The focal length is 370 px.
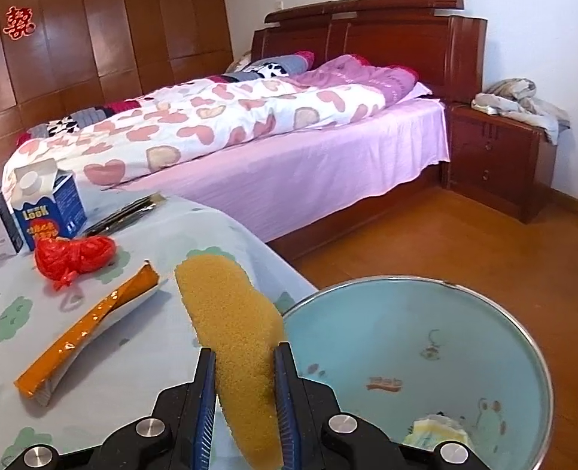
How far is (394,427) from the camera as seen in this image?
362mm

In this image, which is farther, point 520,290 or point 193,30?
point 193,30

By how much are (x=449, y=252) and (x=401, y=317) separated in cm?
119.3

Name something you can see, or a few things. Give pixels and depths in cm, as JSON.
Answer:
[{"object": "yellow sponge", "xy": [239, 351], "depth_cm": 11.1}]

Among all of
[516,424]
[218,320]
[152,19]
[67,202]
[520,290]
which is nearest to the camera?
[218,320]

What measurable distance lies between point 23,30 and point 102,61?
849 mm

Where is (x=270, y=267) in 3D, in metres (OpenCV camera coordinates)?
(-0.021, 0.038, 0.423)

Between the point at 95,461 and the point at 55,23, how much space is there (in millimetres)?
3647

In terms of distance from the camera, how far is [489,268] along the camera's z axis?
50.43 inches

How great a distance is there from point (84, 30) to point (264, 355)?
11.886ft

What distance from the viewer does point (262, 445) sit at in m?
0.105

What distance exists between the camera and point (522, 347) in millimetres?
235

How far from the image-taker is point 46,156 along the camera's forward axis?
105.3 cm

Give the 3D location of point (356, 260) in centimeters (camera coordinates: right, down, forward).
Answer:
(25.7, 9.3, 139.2)

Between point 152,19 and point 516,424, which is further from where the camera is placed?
point 152,19

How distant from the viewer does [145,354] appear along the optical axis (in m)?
0.232

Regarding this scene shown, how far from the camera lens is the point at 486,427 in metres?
0.264

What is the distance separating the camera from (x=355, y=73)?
178.2cm
